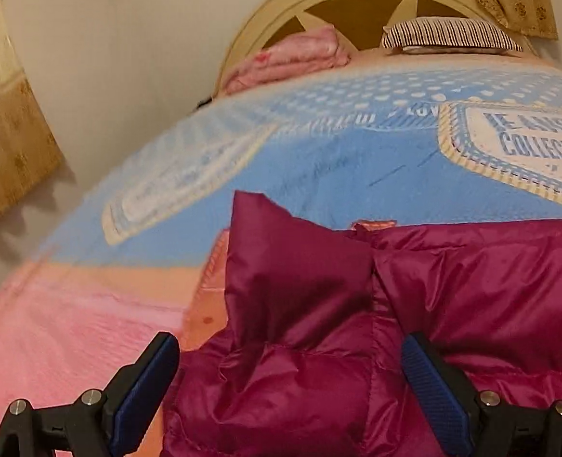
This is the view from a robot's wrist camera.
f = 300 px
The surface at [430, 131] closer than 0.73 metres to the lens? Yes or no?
yes
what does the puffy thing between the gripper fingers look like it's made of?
it looks like shiny, quilted synthetic fabric, maybe nylon.
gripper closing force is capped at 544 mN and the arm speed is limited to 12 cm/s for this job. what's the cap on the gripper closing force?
544 mN
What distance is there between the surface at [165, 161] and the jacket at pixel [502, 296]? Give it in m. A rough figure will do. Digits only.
0.62
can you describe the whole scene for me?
a shiny maroon padded garment sits close to the camera on a bed, with the two dark gripper fingers reaching in from the bottom. the bed has a blue, orange and pink cover with a denim-style print. at the far end there's a folded pink blanket and a striped pillow in front of a curved headboard.
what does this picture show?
a gripper held up to a puffy maroon garment lying on a bed with a colorful jeans-themed cover.
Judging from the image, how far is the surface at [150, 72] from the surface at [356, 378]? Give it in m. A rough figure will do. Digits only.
2.27
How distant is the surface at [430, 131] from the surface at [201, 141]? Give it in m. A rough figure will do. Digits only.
0.47
